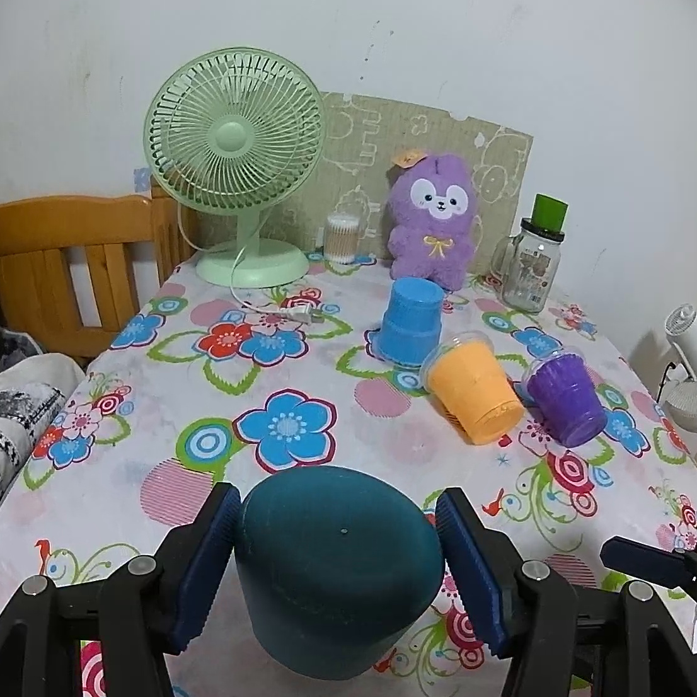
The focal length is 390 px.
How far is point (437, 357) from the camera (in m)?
0.330
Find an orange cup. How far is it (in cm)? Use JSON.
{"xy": [477, 394], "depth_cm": 30.2}
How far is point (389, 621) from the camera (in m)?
0.089
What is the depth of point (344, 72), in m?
0.459
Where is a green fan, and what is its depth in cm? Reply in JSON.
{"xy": [237, 158], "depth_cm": 37.2}
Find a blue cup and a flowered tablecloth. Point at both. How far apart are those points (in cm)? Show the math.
Blue cup: pixel (411, 322), depth ≈ 36.8 cm
Flowered tablecloth: pixel (218, 442), depth ≈ 30.0 cm
Gap across the image ≈ 19.8 cm
Depth gap = 36.8 - 30.0 = 6.8 cm
Distance = √(gap across the image² + depth gap²) = √(19.8² + 6.8²) = 20.9 cm
